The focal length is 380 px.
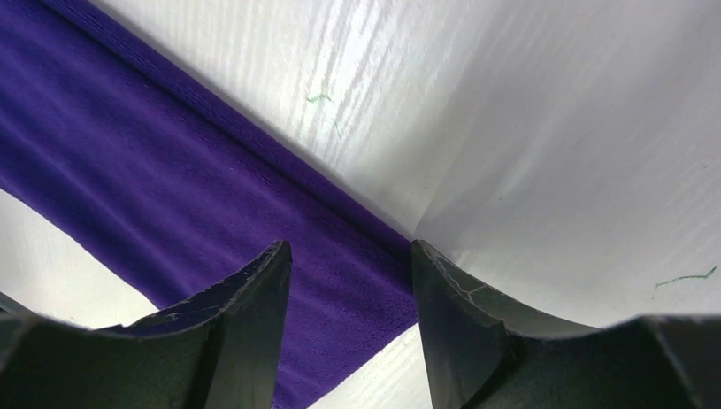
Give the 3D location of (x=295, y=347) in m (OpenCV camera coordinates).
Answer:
(-0.035, 0.077, 0.205)

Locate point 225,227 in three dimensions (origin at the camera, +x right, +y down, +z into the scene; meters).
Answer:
(-0.064, 0.011, 0.179)

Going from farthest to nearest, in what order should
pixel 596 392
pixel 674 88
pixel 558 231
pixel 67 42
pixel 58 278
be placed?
pixel 58 278 → pixel 67 42 → pixel 558 231 → pixel 674 88 → pixel 596 392

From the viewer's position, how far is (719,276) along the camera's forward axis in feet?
0.392

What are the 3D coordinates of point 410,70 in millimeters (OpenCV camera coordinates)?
(16, -43, 122)

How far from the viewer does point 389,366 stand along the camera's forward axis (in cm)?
19.7

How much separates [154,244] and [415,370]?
15.2 cm

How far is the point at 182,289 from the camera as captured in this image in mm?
216

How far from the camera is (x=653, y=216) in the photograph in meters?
0.118

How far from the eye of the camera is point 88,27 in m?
0.152

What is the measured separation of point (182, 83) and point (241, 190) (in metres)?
0.049

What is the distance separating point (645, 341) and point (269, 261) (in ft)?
0.318

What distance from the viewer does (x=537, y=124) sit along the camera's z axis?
0.116 meters

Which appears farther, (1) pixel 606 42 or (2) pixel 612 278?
(2) pixel 612 278

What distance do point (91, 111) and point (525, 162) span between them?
18.3 centimetres

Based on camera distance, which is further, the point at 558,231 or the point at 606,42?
the point at 558,231

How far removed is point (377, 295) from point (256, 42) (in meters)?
0.112

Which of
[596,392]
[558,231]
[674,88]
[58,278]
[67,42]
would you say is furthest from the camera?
[58,278]

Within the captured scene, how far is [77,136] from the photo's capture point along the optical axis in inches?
7.14

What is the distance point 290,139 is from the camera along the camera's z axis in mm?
150

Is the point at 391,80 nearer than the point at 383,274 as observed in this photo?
Yes

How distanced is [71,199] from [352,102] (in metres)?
0.179

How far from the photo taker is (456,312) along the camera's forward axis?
0.085 metres
